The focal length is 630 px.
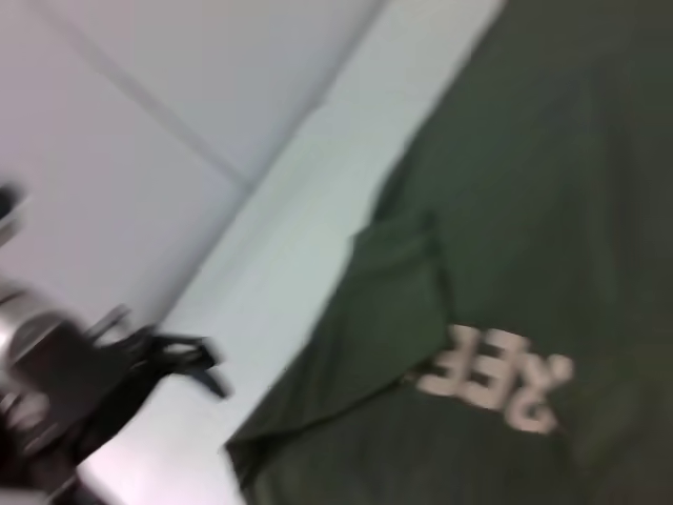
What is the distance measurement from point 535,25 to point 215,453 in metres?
0.543

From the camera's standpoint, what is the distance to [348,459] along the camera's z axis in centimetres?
49.1

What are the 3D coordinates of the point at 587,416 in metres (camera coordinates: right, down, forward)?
(0.142, 0.094, 0.375)

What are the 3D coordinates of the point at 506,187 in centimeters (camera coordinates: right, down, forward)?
(13.8, -5.7, 54.1)

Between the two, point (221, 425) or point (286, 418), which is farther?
point (221, 425)

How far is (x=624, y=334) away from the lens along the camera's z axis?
387 mm

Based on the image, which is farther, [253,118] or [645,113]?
[253,118]

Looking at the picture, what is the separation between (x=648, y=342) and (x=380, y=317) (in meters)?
0.233

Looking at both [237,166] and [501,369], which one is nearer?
[501,369]

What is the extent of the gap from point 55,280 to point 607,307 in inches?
27.80

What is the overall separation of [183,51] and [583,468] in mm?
747

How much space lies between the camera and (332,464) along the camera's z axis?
50.0 cm

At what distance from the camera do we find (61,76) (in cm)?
80.8

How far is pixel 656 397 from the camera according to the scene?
35.2 centimetres

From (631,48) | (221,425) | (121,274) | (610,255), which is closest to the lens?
(610,255)

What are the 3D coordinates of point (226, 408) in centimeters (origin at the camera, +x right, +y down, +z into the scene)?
(-12.1, 16.1, 66.8)

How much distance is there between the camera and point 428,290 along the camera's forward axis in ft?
1.740

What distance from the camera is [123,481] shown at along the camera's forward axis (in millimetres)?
738

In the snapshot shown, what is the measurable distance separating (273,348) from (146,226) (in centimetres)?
34.0

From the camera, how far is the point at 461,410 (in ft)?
1.452

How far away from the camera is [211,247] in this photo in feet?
3.135

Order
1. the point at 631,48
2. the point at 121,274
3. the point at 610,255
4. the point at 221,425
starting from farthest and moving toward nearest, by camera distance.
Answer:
the point at 121,274 > the point at 221,425 > the point at 631,48 > the point at 610,255

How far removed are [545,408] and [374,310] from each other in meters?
0.199
